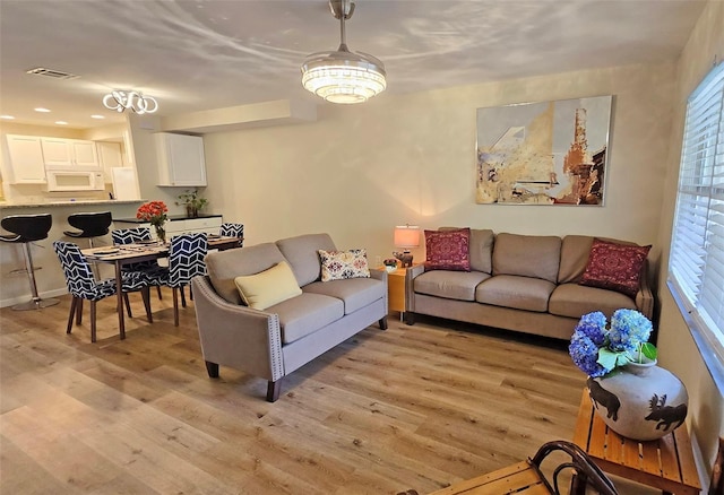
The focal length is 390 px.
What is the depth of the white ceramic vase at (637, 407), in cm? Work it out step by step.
Edge pixels: (590, 397), (688, 397)
Real size ≈ 36.0 cm
Size in the image = 688 - 590 = 98 px
Depth = focal length × real size / size in the image = 390 × 36.0 / 98 = 143.3 cm
